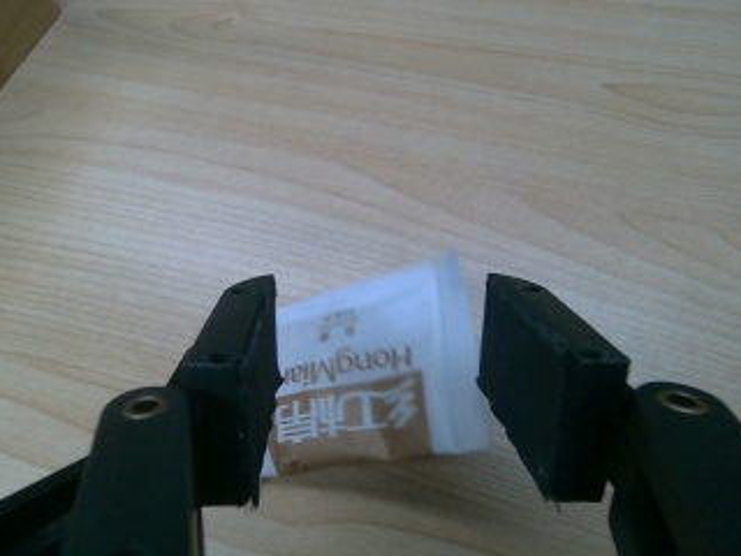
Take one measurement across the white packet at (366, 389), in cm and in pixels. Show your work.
Actual size ≈ 4.9 cm
Endpoints: (354, 285), (375, 460)
Size in the image = √((375 - 354)² + (460 - 285)²) = 176 px
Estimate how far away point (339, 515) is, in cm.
12.9
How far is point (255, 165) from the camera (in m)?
0.181
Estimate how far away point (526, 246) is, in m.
0.157
